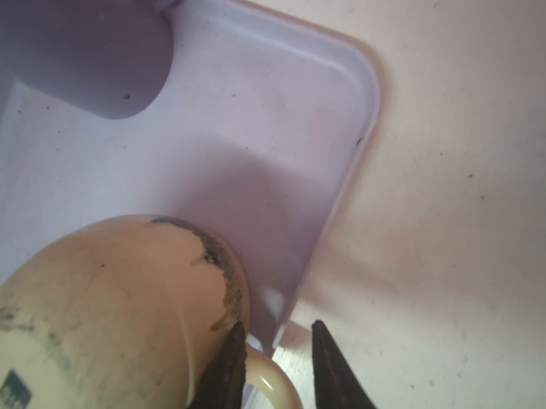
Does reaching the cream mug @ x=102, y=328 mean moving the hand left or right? Left
